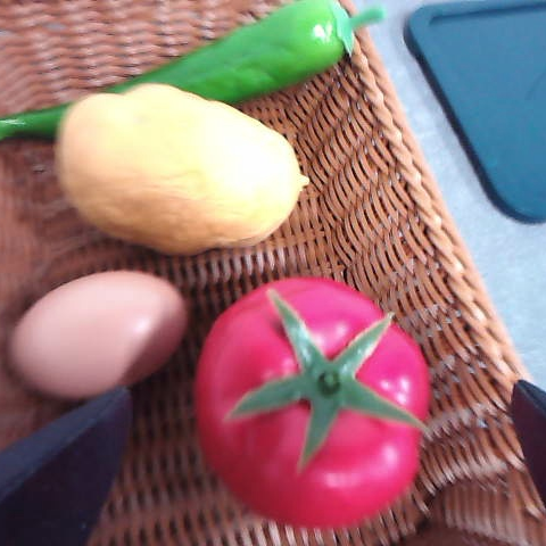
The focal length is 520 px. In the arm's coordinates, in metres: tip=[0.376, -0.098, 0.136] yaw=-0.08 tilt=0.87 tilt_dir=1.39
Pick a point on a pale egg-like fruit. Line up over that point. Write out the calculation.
Pale egg-like fruit: at (96, 331)
Where the gripper would land: (316, 424)
Error right in the picture: about -0.075 m
Error up in the picture: about 0.037 m
Picture right, in the arm's axes = (cos(yaw), sin(yaw)) = (cos(-0.08), sin(-0.08)) = (0.997, -0.080)
Picture up, in the arm's axes = (-sin(yaw), cos(yaw)) = (0.080, 0.997)
Move = error right * picture right + error up * picture up = -0.075 * (0.997, -0.080) + 0.037 * (0.080, 0.997) = (-0.072, 0.043) m
New position = tip + move = (0.376, -0.098) + (-0.072, 0.043) = (0.304, -0.055) m
Distance to move = sqrt((-0.072)^2 + 0.043^2) = 0.084 m
Lined up to begin with (within 0.02 m)? 0.084 >= 0.02, so no
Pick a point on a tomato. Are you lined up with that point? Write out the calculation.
Tomato: at (312, 400)
Where the gripper would land: (316, 424)
Error right in the picture: about -0.002 m
Error up in the picture: about 0.007 m
Picture right, in the arm's axes = (cos(yaw), sin(yaw)) = (cos(-0.08), sin(-0.08)) = (0.997, -0.080)
Picture up, in the arm's axes = (-sin(yaw), cos(yaw)) = (0.080, 0.997)
Move = error right * picture right + error up * picture up = -0.002 * (0.997, -0.080) + 0.007 * (0.080, 0.997) = (-0.001, 0.007) m
New position = tip + move = (0.376, -0.098) + (-0.001, 0.007) = (0.375, -0.091) m
Distance to move = sqrt((-0.001)^2 + 0.007^2) = 0.007 m
Lined up (within 0.02 m)? 0.007 < 0.02, so yes
